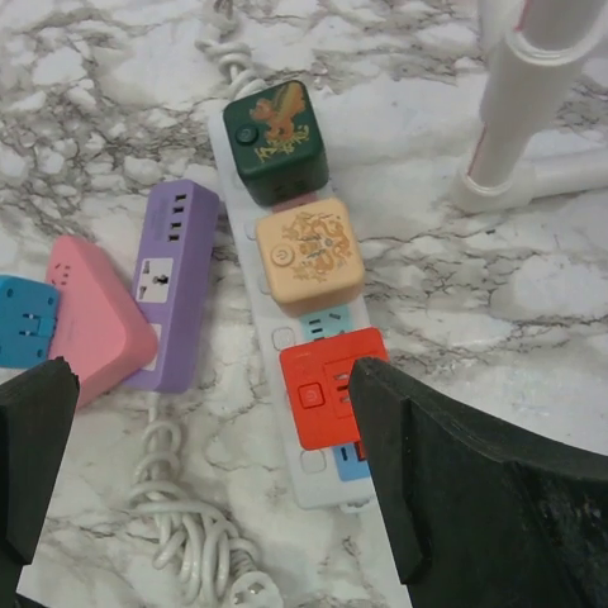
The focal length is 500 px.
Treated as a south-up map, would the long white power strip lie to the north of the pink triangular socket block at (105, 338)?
yes
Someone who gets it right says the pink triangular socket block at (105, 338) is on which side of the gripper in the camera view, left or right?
left
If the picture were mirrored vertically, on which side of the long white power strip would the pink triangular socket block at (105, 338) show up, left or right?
left
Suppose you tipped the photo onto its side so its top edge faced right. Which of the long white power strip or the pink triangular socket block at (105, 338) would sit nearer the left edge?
the long white power strip
